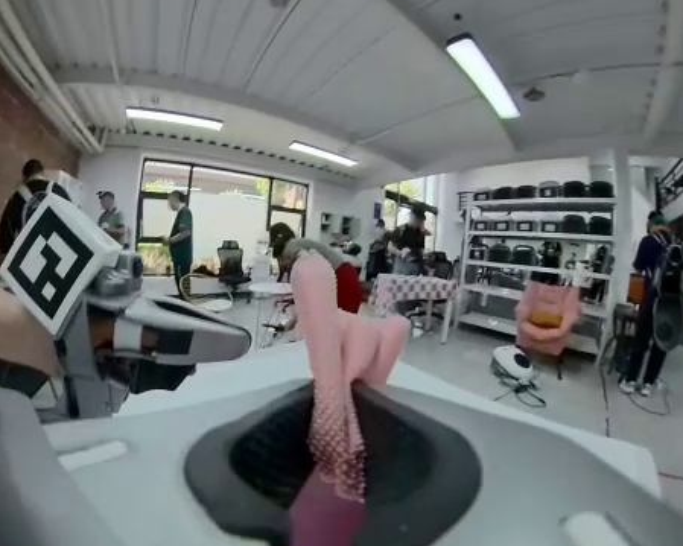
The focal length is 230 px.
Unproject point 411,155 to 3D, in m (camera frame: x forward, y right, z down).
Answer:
(3.990, 1.344, -2.234)

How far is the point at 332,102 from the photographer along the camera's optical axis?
2.54m

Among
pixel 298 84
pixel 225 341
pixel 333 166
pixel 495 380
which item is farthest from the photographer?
pixel 333 166

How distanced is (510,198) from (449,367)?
97.54 inches

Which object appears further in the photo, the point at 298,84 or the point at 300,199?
the point at 300,199

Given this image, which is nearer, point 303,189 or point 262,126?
point 262,126

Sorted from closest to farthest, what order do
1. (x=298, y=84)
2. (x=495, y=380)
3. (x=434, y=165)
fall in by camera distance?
1. (x=495, y=380)
2. (x=298, y=84)
3. (x=434, y=165)

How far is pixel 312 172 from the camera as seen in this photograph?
16.695 feet

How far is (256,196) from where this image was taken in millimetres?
4761

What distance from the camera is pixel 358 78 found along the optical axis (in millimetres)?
2045

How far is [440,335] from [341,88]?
11.446ft

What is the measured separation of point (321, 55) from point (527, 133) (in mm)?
2993

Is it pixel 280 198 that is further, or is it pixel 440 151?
pixel 280 198

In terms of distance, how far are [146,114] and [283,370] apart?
10.858 ft

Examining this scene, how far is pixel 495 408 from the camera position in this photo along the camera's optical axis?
370 mm

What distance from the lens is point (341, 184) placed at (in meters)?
5.62

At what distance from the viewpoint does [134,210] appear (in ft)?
10.59

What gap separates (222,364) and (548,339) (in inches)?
106.28

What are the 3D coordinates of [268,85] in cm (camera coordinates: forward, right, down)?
(217.4, -86.0, -220.8)

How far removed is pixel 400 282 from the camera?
2.57 meters

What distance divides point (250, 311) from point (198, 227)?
2131mm

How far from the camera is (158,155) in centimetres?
330.5

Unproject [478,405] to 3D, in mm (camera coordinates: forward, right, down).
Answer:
(385, 273, 266)
